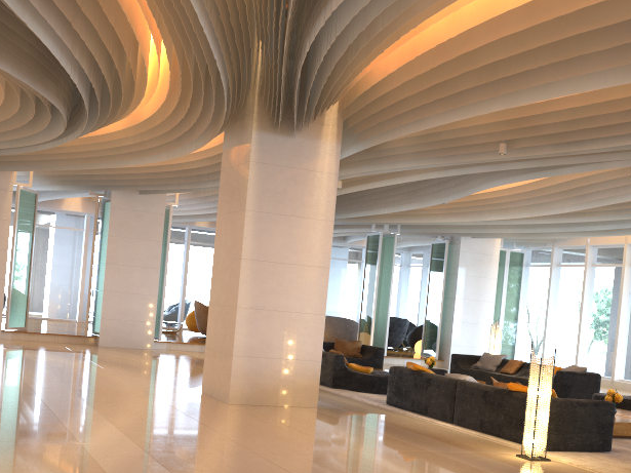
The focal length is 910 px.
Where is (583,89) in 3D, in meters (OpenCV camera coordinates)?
(2.42, -1.31, 8.38)

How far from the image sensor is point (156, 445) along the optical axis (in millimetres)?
7938

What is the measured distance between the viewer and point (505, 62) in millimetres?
8759

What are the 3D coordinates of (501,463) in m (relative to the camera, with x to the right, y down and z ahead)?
(1.81, 2.20, 8.70)

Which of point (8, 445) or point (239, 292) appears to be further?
point (239, 292)

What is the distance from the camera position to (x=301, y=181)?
39.5 ft

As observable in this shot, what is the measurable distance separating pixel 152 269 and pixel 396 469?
1386 cm

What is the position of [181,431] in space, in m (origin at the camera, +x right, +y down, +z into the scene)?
(-1.34, 1.93, 8.90)

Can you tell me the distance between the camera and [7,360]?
48.8 ft

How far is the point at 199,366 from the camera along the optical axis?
1715cm

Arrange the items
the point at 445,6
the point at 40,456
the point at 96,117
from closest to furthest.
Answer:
the point at 40,456
the point at 445,6
the point at 96,117

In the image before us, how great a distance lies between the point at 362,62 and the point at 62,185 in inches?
526

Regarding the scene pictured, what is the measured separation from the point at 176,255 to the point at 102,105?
15879mm

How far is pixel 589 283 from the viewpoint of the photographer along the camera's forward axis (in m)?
23.1

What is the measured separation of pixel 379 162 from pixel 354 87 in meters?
2.66

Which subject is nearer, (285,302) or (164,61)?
(285,302)

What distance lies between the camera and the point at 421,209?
69.1 feet

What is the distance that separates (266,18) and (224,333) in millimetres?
4721

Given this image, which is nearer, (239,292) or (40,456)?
(40,456)

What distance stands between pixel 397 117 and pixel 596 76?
3208mm

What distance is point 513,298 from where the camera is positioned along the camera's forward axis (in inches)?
998

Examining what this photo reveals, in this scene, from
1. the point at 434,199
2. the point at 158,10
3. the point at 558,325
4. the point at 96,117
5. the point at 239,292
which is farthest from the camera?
the point at 558,325

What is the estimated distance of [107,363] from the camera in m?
16.0
